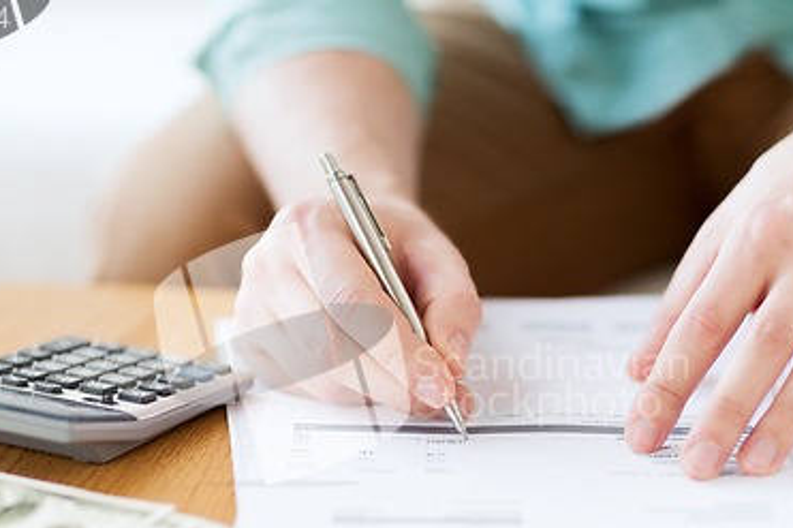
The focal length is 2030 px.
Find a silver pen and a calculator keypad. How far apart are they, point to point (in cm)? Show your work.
Silver pen: pixel (377, 255), depth ≈ 87.0 cm
Calculator keypad: pixel (95, 373), depth ≈ 87.1 cm
Offset across the image ≈ 13.1 cm
Depth offset = 87.1 − 87.0 = 0.1 cm
Distance = √(offset across the image² + depth offset²) = √(13.1² + 0.1²) = 13.1 cm
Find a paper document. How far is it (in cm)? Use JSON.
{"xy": [531, 477], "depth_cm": 81.0}
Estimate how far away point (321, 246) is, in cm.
87.9
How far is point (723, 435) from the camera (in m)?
0.818
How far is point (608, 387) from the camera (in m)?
0.917
